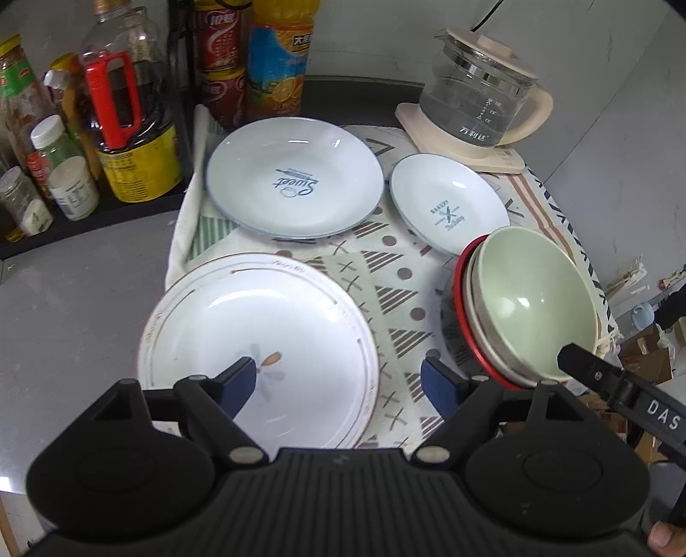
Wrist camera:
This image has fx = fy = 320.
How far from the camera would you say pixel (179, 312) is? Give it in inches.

Depth: 10.3 in.

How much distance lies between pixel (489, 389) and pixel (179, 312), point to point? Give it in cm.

Looks like 25.7 cm.

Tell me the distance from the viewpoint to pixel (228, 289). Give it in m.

I'd estimate 0.285 m.

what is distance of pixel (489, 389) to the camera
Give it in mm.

Looks like 89 mm.

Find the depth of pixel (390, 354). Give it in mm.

It's roughly 305 mm from the lens.

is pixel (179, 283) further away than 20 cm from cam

Yep.

